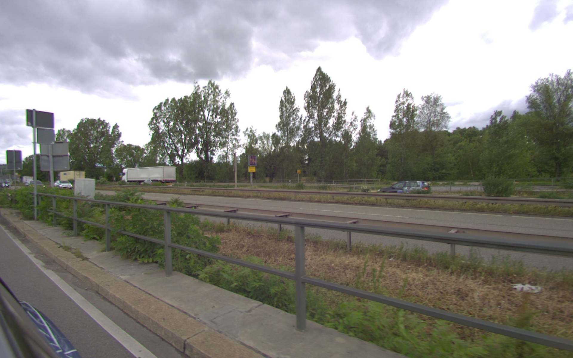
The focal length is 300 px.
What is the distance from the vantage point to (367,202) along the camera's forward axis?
59.9ft

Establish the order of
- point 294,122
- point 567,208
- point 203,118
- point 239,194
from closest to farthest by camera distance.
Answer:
point 567,208 < point 239,194 < point 294,122 < point 203,118

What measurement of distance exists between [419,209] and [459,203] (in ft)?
6.41

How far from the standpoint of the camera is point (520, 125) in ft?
118

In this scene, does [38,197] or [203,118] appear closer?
[38,197]

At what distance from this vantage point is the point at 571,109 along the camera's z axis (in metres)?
31.6

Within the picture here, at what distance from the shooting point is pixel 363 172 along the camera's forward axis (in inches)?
1952

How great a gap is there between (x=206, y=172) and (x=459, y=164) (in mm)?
50641

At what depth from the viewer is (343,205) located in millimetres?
19034

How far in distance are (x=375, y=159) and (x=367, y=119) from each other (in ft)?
21.5

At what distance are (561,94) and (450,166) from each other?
13.5 metres

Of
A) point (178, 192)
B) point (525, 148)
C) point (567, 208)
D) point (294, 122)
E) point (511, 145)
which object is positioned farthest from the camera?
point (294, 122)

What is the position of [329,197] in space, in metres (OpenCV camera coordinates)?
(3.21, 1.30, 20.06)

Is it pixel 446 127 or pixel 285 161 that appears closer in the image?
pixel 446 127

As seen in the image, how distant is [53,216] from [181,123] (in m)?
56.1

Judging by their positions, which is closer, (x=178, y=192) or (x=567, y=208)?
(x=567, y=208)

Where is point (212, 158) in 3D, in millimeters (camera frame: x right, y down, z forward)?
(-16426, -4550, 70299)

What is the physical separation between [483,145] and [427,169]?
1026 cm

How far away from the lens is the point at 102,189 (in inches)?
1724

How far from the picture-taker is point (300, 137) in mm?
51362

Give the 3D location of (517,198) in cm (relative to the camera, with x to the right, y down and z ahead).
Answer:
(1119, 94, 1416)

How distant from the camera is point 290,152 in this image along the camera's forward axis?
179 feet

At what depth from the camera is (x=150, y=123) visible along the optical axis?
246 ft
